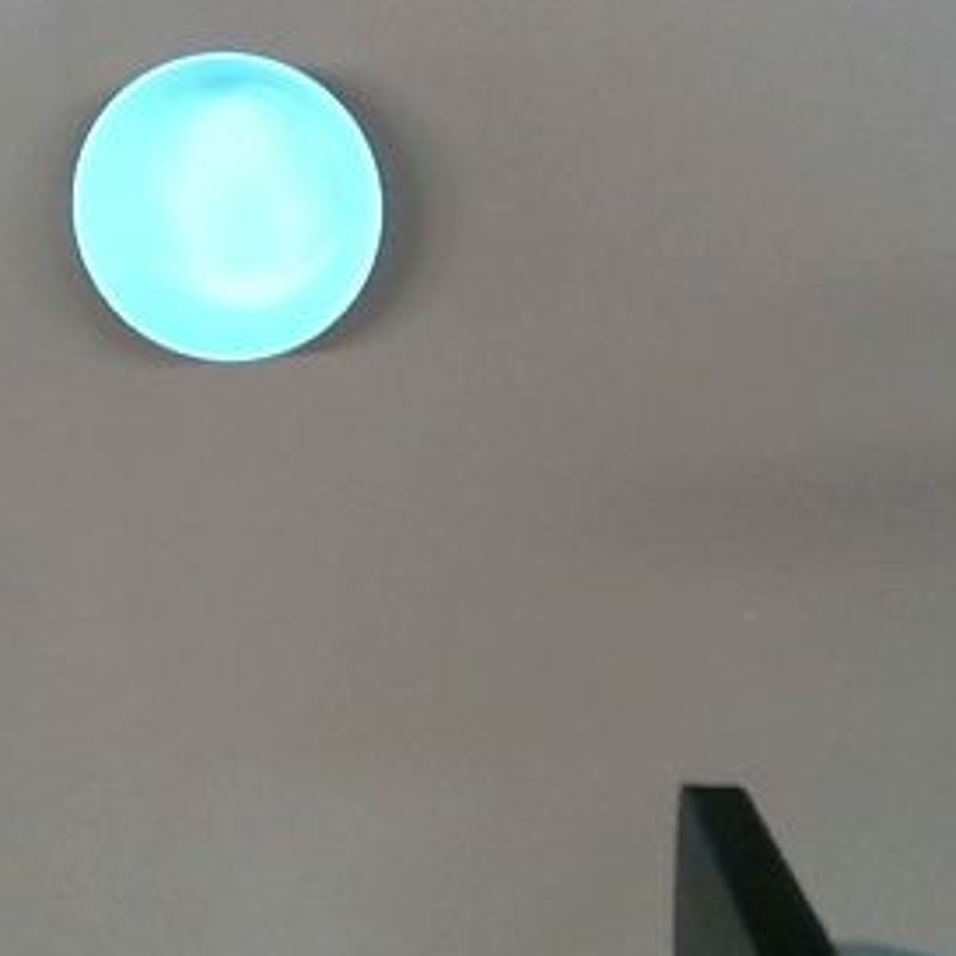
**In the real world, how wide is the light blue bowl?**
122mm

